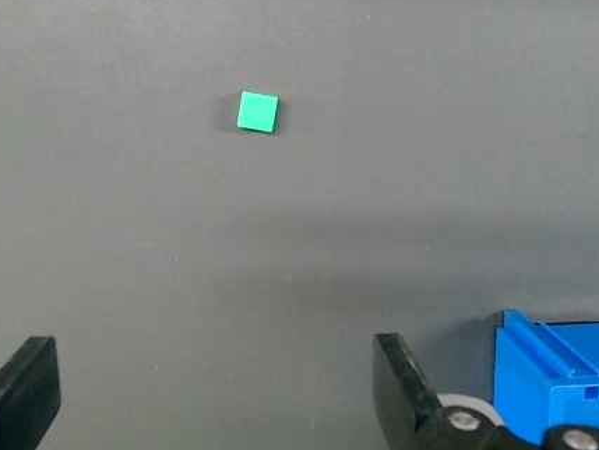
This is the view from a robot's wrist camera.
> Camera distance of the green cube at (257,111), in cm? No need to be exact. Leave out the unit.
54
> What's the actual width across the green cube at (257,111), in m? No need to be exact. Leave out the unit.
0.04
